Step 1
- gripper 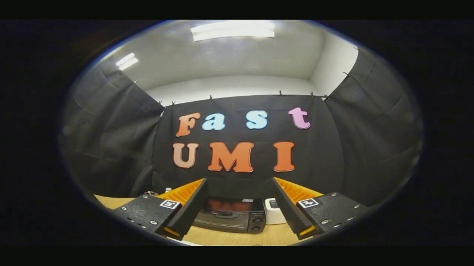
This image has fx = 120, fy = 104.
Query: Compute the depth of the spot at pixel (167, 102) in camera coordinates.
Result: 69.3 inches.
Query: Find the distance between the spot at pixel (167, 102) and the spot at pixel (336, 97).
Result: 96.3 inches.
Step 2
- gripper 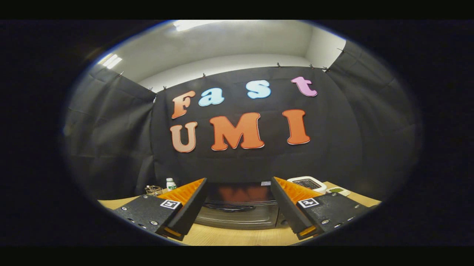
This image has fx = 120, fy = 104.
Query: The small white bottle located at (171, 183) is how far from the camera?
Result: 22.2 inches.
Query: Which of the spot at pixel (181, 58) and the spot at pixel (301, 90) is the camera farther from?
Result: The spot at pixel (181, 58).
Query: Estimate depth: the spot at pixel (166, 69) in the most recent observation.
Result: 62.6 inches.
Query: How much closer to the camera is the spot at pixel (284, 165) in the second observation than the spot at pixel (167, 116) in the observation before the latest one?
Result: 18.0 inches.
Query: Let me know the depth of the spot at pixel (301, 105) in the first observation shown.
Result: 41.3 inches.
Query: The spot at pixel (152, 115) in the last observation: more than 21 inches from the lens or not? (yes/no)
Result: Yes.
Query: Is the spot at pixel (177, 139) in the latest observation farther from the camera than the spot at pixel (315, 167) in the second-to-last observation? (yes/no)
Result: Yes.
